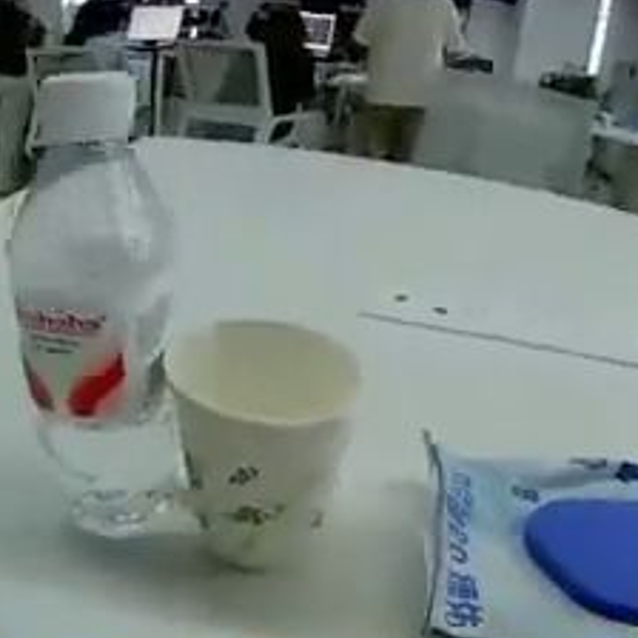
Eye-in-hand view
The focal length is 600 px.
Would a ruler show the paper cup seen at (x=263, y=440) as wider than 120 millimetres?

No

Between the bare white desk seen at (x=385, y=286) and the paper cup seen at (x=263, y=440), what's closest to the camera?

The paper cup

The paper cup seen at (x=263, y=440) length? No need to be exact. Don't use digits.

Eighty-nine millimetres

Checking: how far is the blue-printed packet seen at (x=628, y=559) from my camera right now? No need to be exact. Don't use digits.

Two hundred forty-one millimetres

